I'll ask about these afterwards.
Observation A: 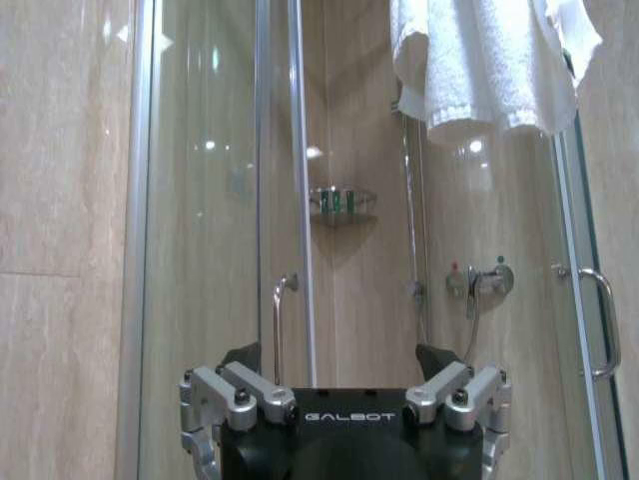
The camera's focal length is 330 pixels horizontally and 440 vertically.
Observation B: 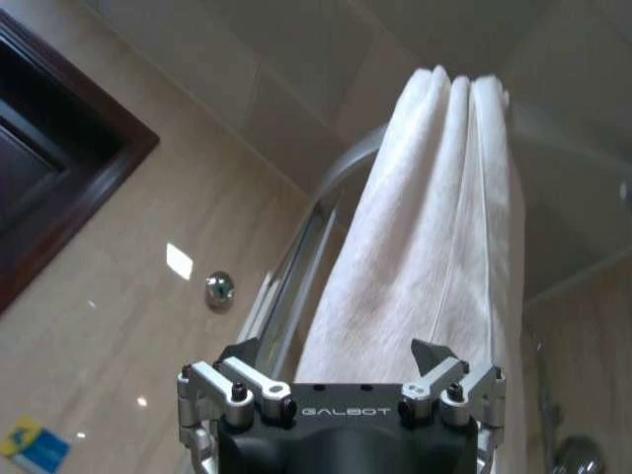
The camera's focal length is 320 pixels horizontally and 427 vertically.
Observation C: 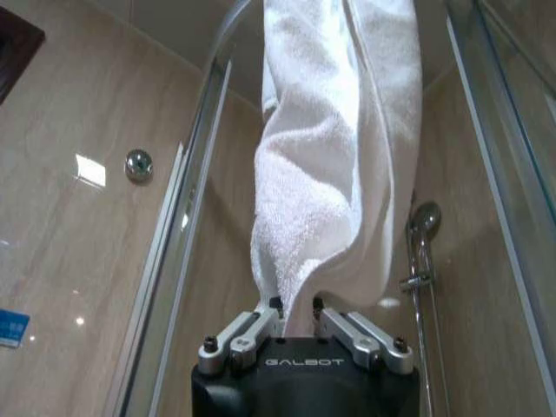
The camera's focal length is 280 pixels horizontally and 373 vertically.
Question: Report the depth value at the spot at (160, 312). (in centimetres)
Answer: 49 centimetres.

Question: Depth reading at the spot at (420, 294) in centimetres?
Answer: 91 centimetres.

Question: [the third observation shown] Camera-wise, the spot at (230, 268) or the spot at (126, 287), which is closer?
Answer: The spot at (126, 287).

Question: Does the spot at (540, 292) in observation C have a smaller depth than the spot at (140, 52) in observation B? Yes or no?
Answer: Yes.

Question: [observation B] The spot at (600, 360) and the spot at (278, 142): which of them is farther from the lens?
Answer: The spot at (278, 142).

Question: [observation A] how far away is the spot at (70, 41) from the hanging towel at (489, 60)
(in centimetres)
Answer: 77 centimetres.

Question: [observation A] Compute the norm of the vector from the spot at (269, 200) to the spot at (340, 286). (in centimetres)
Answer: 85 centimetres.

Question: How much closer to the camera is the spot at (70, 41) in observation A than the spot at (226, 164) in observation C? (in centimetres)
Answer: 50 centimetres.

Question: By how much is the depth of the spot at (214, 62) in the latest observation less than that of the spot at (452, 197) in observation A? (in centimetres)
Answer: 32 centimetres.

